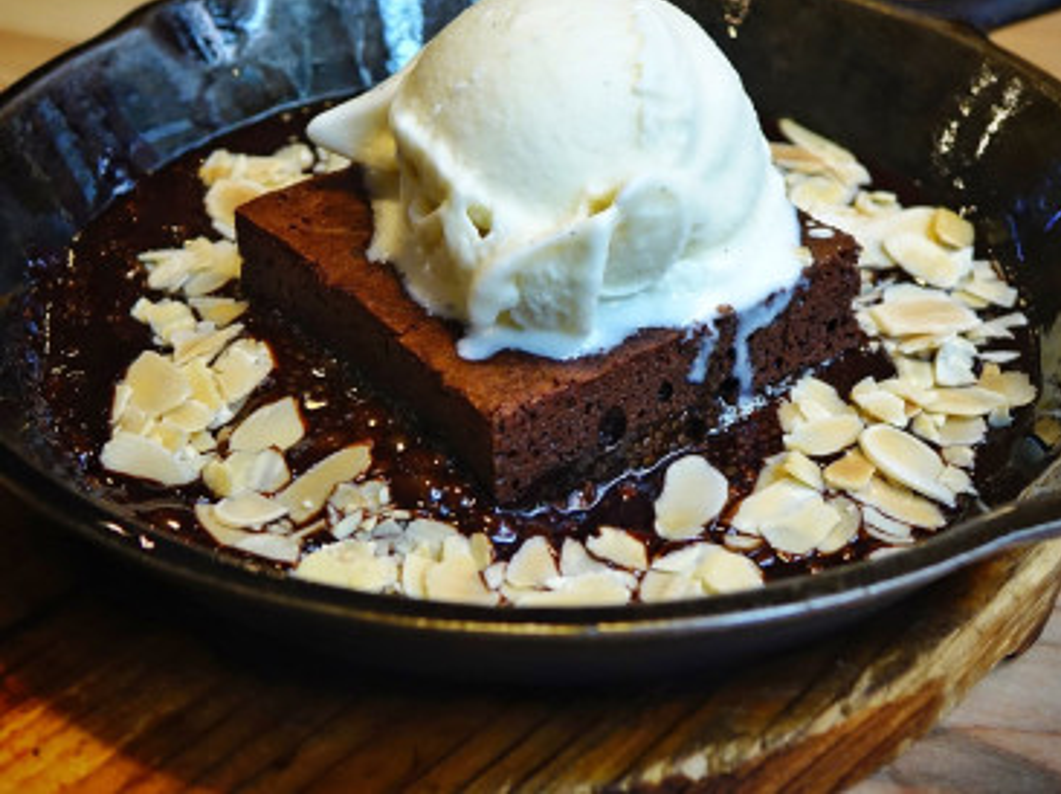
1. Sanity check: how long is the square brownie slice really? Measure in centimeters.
~9.9 centimetres
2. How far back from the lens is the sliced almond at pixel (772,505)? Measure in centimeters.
~34.2 centimetres
